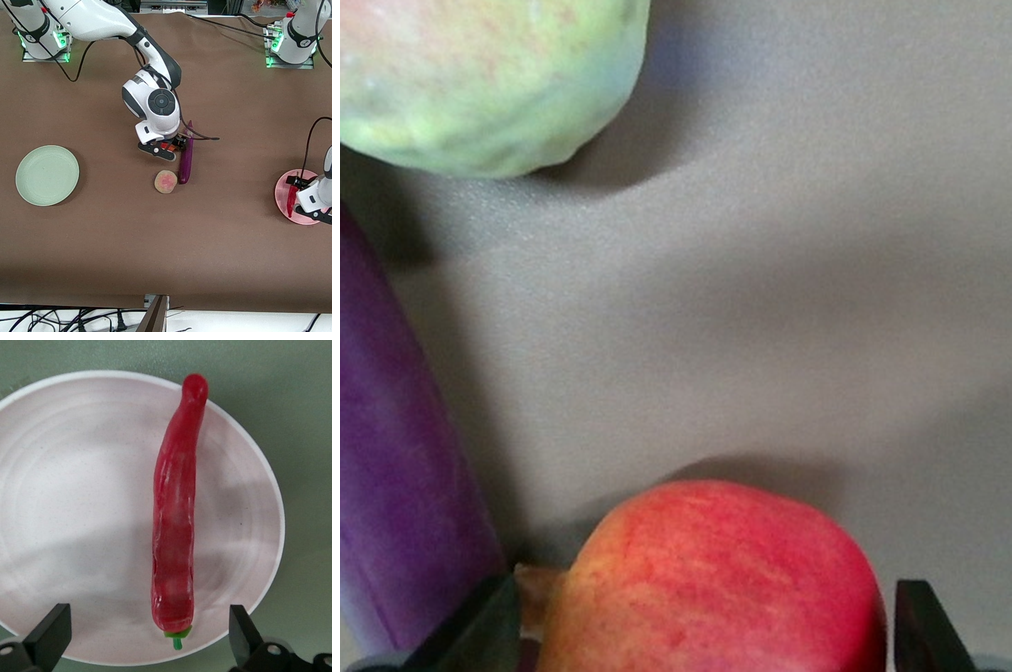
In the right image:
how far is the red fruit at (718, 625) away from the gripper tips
4.5 centimetres
